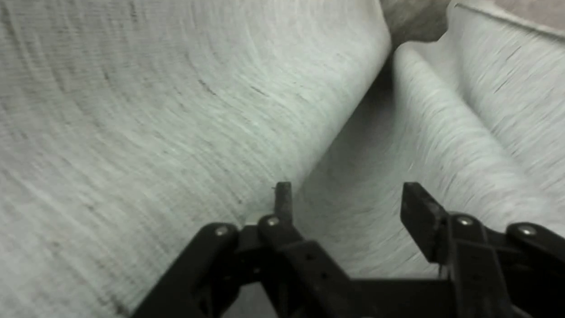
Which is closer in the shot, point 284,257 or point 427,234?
point 284,257

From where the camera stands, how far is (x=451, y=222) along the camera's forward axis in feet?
0.40

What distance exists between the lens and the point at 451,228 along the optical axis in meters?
0.12

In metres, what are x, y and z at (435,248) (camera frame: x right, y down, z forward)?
(0.061, 0.036, 0.134)

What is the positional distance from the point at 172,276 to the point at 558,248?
12.0 centimetres

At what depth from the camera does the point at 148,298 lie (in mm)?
87

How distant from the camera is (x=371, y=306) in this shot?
7.5 cm

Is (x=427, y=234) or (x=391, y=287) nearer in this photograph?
(x=391, y=287)

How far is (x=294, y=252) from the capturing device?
0.10m

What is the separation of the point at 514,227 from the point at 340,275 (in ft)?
0.24

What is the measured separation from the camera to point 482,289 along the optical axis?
0.08 metres

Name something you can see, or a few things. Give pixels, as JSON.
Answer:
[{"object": "curtain", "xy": [354, 176]}]

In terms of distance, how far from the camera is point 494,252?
0.322 ft

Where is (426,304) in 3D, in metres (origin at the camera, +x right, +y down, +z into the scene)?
(0.037, 0.038, 0.087)

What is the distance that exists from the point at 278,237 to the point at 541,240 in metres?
0.09

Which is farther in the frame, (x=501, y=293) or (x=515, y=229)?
(x=515, y=229)

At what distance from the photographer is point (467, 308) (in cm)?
7.4
